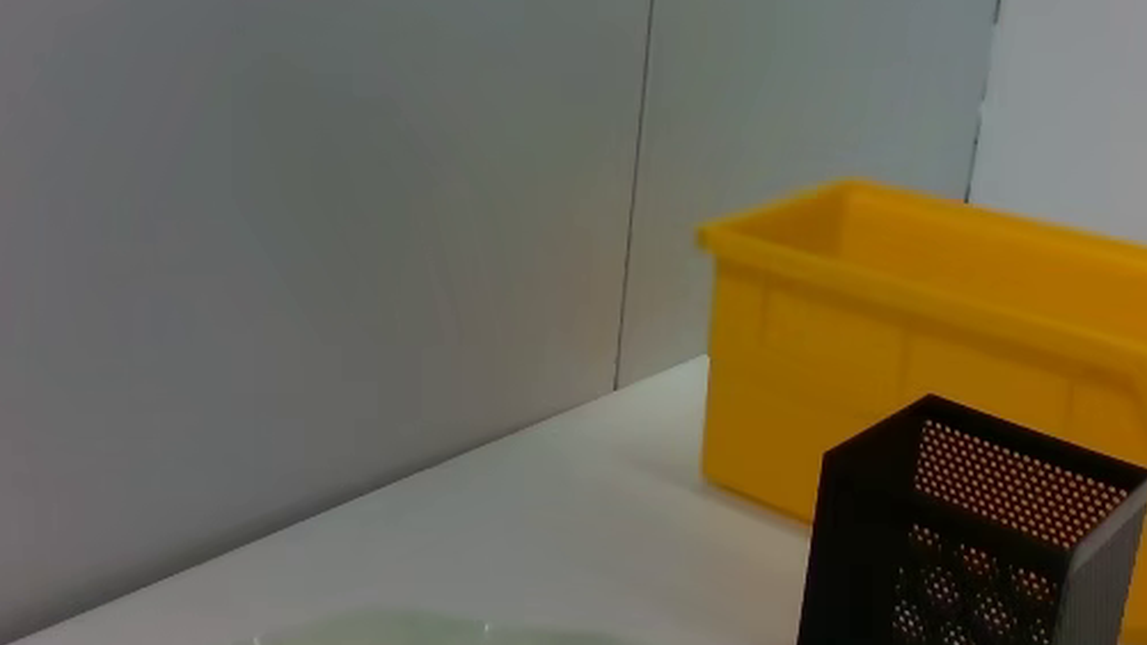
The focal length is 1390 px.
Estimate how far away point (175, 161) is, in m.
0.494
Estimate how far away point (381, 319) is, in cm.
58.8
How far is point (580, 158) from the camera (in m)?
0.665
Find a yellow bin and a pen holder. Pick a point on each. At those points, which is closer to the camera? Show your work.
Yellow bin: at (937, 325), depth ≈ 53.7 cm
Pen holder: at (960, 577), depth ≈ 38.4 cm
Comparison: 38.4 < 53.7
Closer to the camera: pen holder
